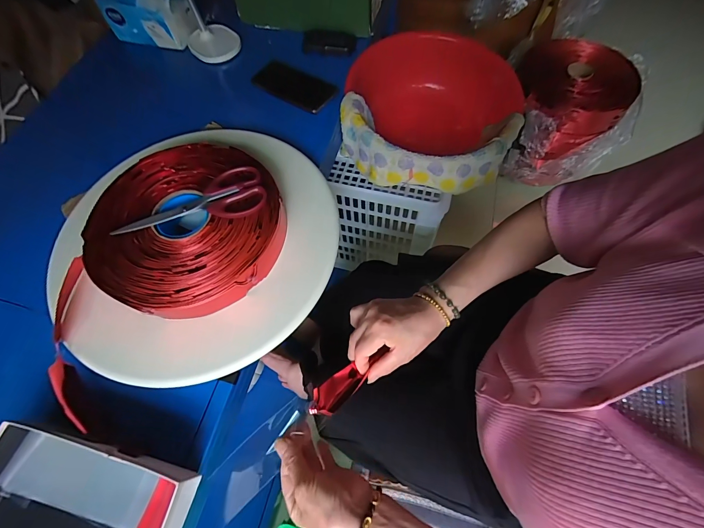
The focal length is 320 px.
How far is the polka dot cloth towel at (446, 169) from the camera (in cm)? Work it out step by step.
Opposite edges: (339, 113), (517, 136)
True span: about 33.2 cm
Span in the image = sqrt((517 - 339)^2 + (136 - 113)^2) = 179 px
Distance from the camera = focal length * true span / span in the image = 320 * 33.2 / 179 = 59.4 cm
